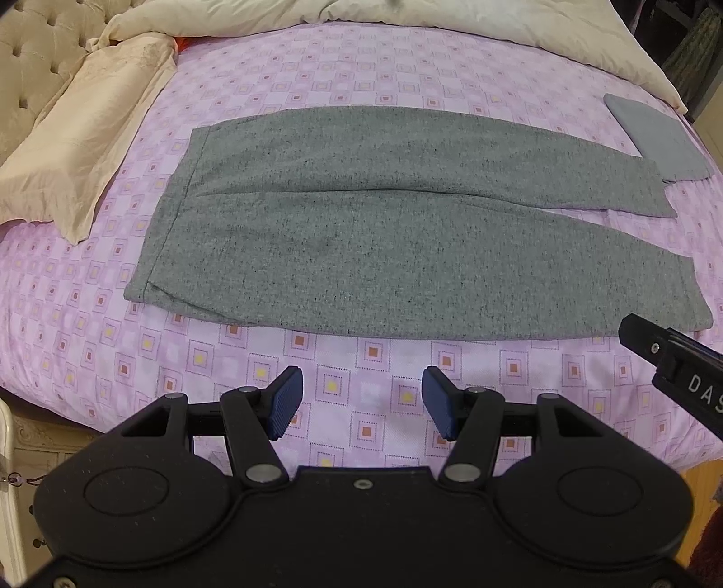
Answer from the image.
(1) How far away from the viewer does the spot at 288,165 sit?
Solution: approximately 32.9 centimeters
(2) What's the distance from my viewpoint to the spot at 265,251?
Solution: approximately 29.8 centimeters
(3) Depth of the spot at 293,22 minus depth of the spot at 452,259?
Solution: approximately 25.1 centimeters
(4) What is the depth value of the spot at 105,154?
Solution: approximately 45.1 centimeters
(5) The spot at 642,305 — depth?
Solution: approximately 24.2 centimeters
